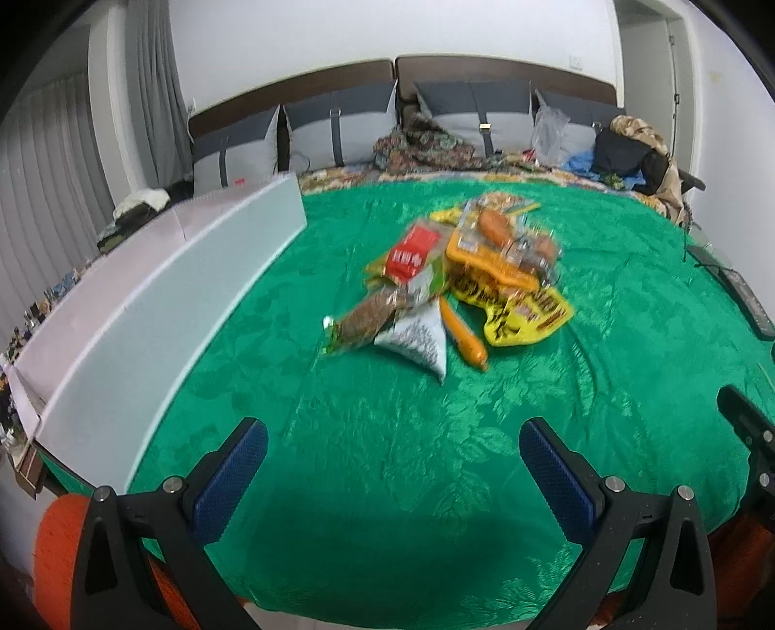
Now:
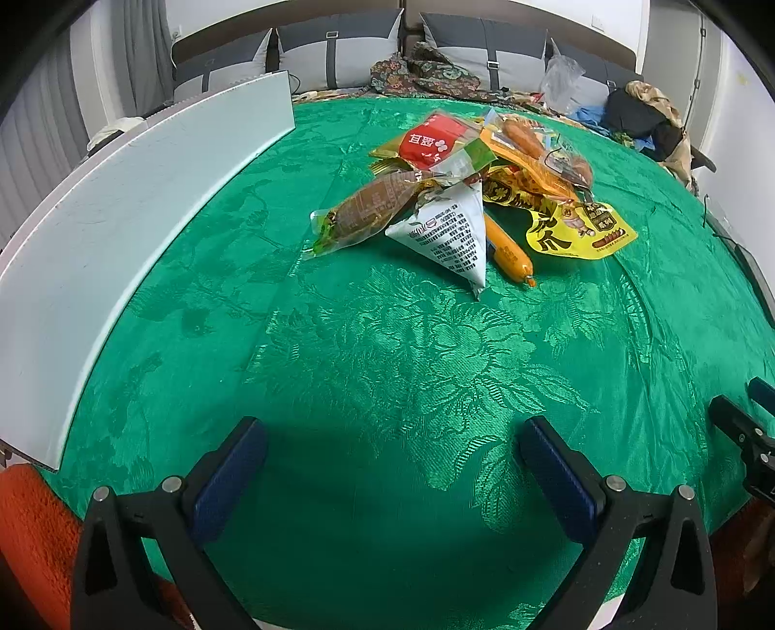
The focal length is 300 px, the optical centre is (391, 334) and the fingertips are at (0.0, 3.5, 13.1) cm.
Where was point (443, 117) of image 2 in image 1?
[421, 227]
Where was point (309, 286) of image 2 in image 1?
[324, 379]
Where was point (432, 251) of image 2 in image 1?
[406, 354]
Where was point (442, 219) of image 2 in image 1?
[411, 331]
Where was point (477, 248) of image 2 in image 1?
[437, 349]
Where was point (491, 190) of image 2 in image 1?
[464, 286]
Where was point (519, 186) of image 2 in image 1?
[485, 280]
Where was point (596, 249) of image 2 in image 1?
[538, 332]
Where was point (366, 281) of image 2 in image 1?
[364, 375]
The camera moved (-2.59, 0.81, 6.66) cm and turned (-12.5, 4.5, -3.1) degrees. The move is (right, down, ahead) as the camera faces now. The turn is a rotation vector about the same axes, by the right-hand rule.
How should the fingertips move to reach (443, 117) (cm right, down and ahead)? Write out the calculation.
In image 1: (421, 227)
Lens distortion: too large to triangulate
Estimated depth ~ 18.6 cm
Right of the camera ~ 4.1 cm
Down from the camera ~ -17.0 cm
From the fingertips = (right, down, depth) - fingertips = (4.1, -17.0, 18.6) - (0.0, 3.5, 13.1) = (4.1, -20.5, 5.5) cm
Would the fingertips close on that exact spot? no
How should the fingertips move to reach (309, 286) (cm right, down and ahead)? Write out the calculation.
In image 1: (324, 379)
Lens distortion: too large to triangulate
Estimated depth ~ 15.8 cm
Right of the camera ~ -4.5 cm
Down from the camera ~ -2.6 cm
From the fingertips = (right, down, depth) - fingertips = (-4.5, -2.6, 15.8) - (0.0, 3.5, 13.1) = (-4.5, -6.1, 2.7) cm
Would the fingertips close on that exact spot? no
